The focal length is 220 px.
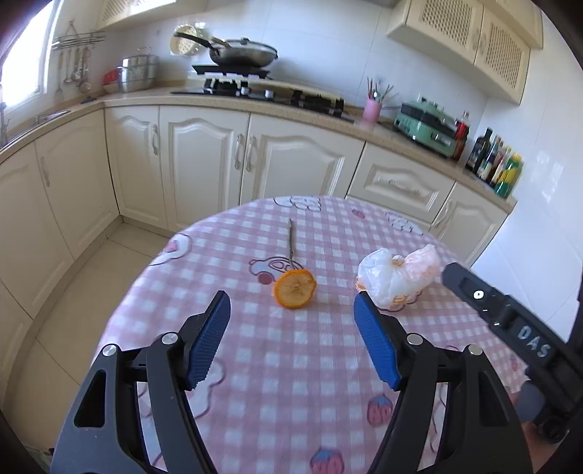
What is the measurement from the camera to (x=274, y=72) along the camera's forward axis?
1.016 m

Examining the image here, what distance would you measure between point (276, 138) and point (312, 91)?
25.8 cm

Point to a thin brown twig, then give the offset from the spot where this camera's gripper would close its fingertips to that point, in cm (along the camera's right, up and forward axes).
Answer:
[290, 240], offset (0.0, 3.1, 16.0)

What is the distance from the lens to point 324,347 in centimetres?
18.8

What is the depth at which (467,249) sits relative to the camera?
868mm

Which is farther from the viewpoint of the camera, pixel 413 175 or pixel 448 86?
pixel 448 86

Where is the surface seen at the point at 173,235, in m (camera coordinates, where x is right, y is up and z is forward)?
(-0.656, 0.011, 1.133)

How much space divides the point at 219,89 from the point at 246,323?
40.00 inches

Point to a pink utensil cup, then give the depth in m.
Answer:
(372, 109), 0.943 m

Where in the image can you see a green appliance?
(426,128)

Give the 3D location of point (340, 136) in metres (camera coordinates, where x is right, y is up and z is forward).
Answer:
(0.166, 0.339, 0.694)

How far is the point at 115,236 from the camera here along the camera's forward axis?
1.060 metres

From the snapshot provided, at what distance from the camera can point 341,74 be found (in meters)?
0.974

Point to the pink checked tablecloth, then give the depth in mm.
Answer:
(292, 365), 170 mm

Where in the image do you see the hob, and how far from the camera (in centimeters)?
[257,94], 75.6 centimeters

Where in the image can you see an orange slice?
[295, 289]

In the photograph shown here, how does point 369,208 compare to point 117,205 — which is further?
point 117,205

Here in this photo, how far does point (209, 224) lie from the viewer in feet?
0.916

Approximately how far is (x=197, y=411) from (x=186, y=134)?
904mm

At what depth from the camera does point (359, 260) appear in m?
0.287

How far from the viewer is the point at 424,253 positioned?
0.239 meters

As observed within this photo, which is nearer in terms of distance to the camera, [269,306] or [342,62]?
[269,306]

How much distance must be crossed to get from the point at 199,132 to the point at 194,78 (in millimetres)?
717
